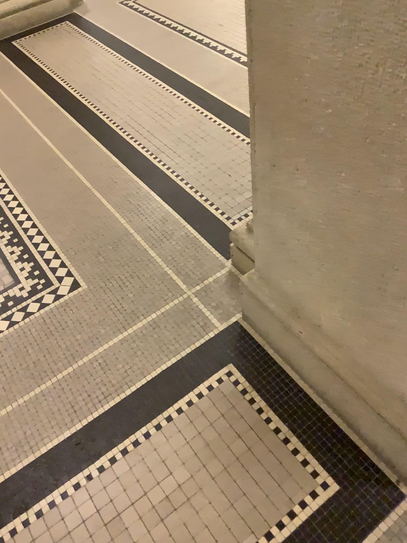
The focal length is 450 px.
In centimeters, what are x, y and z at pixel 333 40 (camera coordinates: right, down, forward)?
(20, -35, 69)

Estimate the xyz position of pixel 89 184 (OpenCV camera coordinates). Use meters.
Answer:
(-0.56, -0.40, 2.21)

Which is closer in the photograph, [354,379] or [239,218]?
[354,379]

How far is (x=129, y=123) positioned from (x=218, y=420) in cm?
180

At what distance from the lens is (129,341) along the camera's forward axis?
1598 mm

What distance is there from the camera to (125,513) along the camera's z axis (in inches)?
48.4

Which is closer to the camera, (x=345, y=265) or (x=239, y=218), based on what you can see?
(x=345, y=265)

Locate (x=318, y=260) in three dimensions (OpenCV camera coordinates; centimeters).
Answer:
(27, -1, 106)

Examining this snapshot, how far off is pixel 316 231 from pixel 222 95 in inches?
73.7

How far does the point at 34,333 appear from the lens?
1.66 meters

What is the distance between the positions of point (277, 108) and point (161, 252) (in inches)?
41.7

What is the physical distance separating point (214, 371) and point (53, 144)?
5.50 feet

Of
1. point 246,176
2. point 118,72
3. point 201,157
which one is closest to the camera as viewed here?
point 246,176

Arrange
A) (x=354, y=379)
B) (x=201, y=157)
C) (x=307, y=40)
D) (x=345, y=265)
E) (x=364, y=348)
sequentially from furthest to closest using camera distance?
1. (x=201, y=157)
2. (x=354, y=379)
3. (x=364, y=348)
4. (x=345, y=265)
5. (x=307, y=40)

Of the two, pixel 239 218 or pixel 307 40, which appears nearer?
pixel 307 40

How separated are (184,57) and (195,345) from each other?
2208 mm

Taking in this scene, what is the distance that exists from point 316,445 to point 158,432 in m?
0.47

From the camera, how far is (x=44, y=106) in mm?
2793

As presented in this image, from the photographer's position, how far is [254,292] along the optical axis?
1418mm

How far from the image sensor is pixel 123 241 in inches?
76.0

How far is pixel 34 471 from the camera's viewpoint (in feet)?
4.41

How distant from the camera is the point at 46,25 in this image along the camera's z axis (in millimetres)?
3607

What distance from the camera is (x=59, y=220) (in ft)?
6.77
